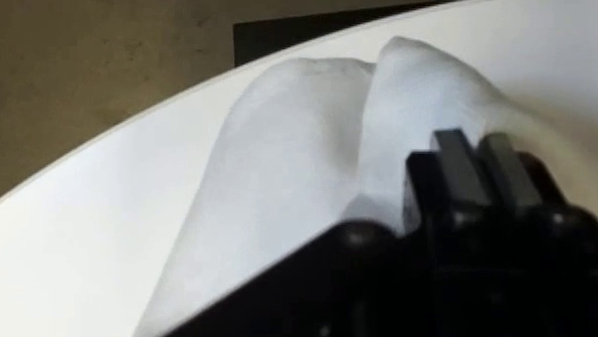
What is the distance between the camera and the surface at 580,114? About 27.0 cm from the camera.
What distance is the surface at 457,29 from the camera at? Approximately 27.7 cm.
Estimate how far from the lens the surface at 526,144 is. It's roughly 17.4 cm from the lens.
